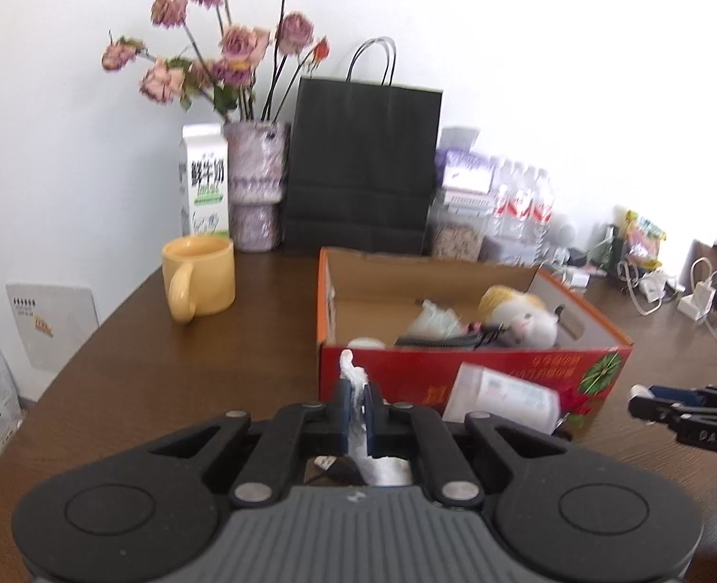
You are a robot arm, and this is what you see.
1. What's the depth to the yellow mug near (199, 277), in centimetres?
About 38.3 cm.
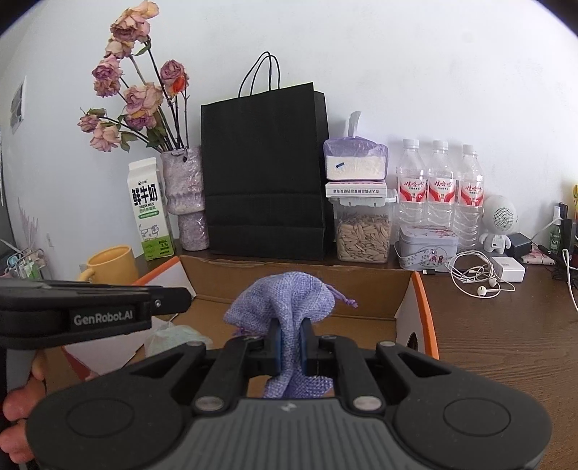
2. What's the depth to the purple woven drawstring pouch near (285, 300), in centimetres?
About 14.4 cm.
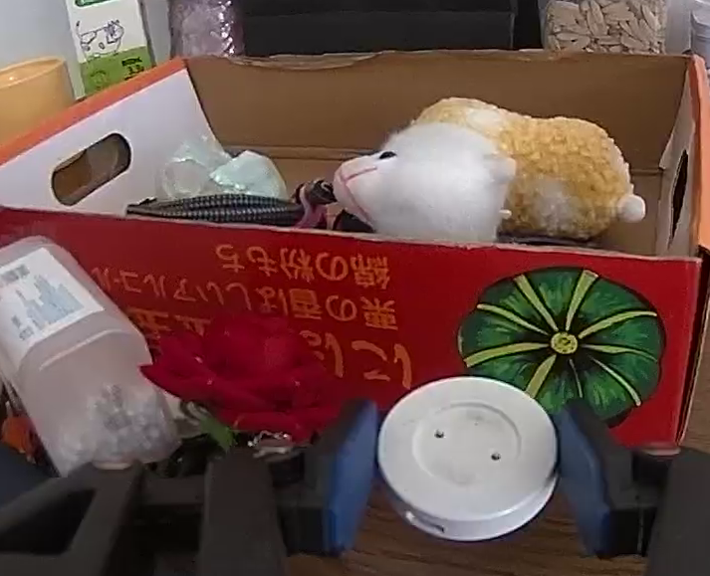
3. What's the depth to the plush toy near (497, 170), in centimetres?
About 25.5 cm.
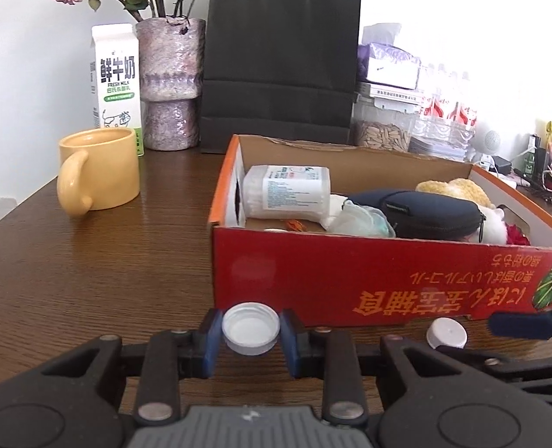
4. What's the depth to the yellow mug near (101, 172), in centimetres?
About 30.4 cm.
